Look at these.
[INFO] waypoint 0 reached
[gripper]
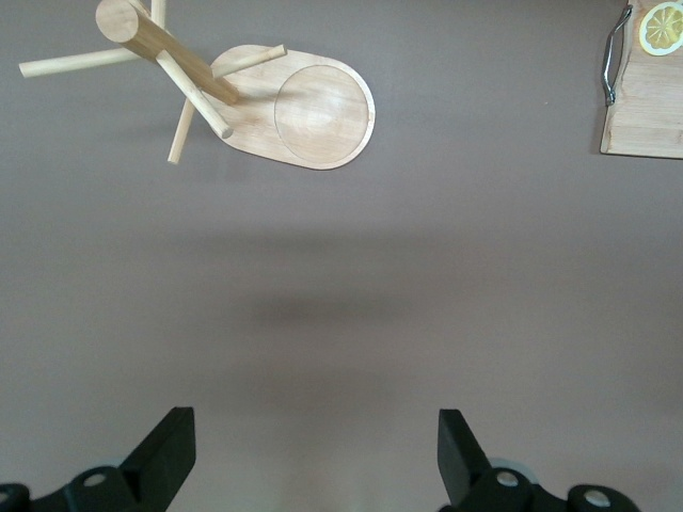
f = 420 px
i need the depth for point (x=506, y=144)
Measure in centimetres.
~55.3 centimetres
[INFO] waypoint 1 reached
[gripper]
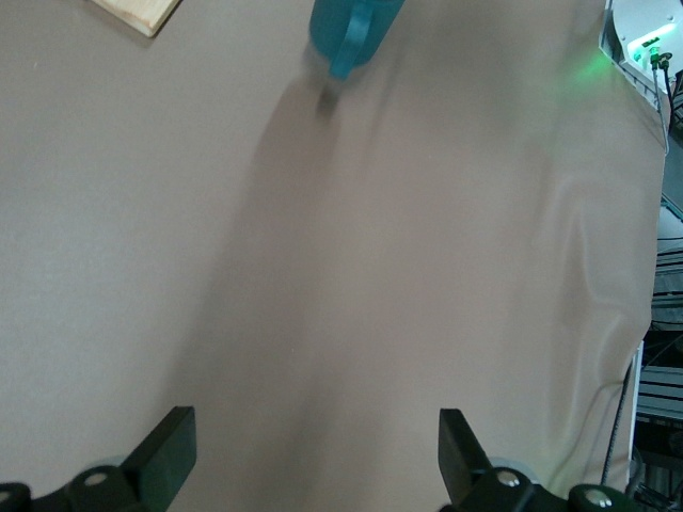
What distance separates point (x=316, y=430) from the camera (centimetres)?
~43.6 centimetres
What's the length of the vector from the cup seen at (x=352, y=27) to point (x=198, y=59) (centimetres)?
~16.9 centimetres
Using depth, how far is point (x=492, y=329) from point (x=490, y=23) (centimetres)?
~49.3 centimetres
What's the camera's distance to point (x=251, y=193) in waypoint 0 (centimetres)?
~55.5 centimetres
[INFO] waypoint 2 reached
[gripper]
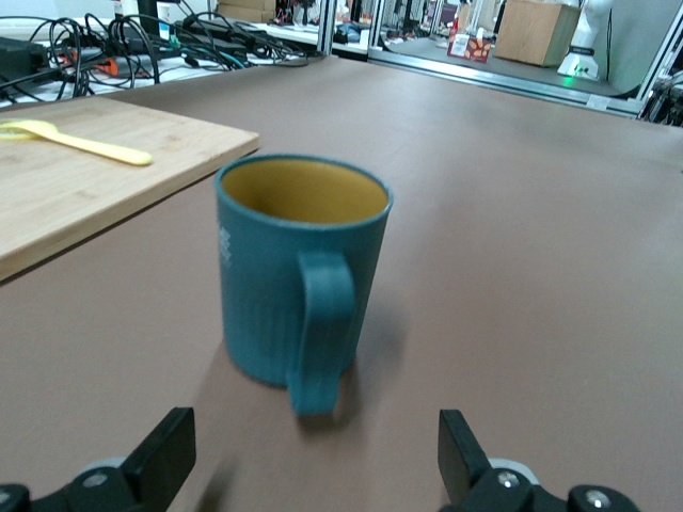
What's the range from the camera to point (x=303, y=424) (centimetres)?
~19.1 centimetres
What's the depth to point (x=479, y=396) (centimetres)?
~22.1 centimetres
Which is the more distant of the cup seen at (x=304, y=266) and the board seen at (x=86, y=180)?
The board
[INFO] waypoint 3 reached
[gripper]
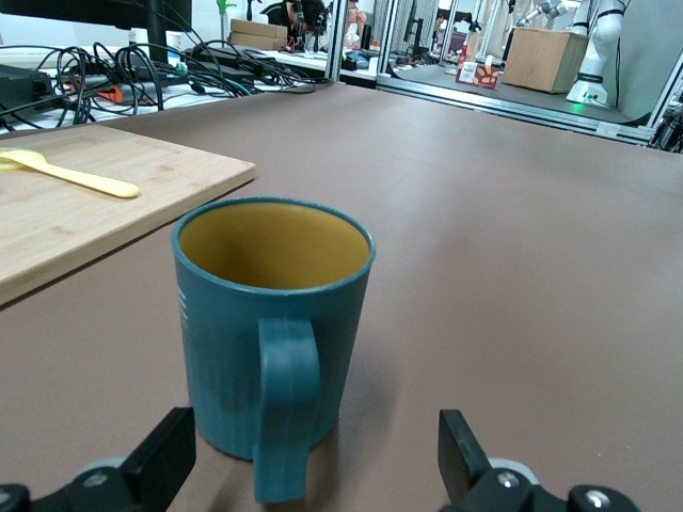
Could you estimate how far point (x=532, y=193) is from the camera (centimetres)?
~60.9 centimetres
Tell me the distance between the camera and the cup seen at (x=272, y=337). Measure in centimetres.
~13.0 centimetres
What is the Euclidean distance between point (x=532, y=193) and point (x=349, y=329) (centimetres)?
~53.6 centimetres
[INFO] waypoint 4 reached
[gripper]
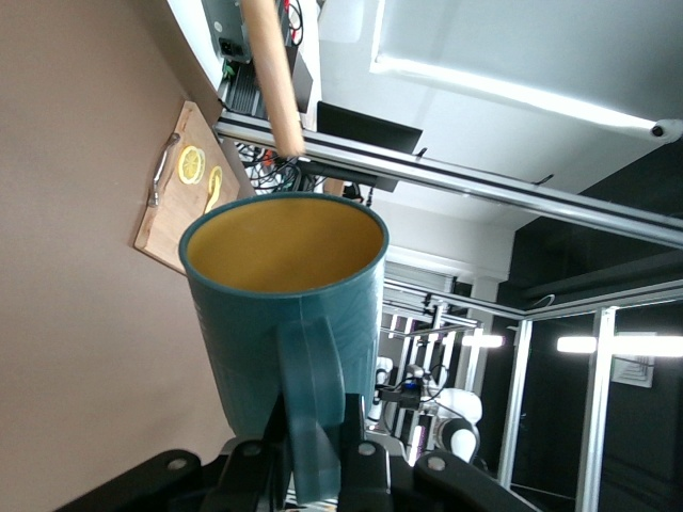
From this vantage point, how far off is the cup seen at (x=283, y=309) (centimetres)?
~12.8 centimetres
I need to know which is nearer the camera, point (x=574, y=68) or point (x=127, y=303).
Point (x=127, y=303)
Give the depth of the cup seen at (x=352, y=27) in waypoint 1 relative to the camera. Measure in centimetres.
~38.4 centimetres
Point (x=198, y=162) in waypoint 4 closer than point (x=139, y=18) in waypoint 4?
No
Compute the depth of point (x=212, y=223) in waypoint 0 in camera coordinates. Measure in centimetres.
~56.3 centimetres
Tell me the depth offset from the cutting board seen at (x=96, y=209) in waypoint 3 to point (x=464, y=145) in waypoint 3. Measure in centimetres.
~49.0 centimetres
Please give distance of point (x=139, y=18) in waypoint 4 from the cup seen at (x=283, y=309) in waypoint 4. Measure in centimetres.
~50.7 centimetres
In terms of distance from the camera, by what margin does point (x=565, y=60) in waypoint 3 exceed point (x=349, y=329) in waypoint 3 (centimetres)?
~220.2 centimetres
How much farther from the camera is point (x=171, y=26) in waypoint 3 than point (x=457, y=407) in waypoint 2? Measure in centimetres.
80.5 centimetres
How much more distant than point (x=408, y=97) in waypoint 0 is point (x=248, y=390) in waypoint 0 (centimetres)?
~8.9 centimetres
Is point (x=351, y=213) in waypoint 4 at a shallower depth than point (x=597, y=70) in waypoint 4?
Yes
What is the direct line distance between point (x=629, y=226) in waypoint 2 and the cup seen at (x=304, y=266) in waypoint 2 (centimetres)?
~46.3 centimetres
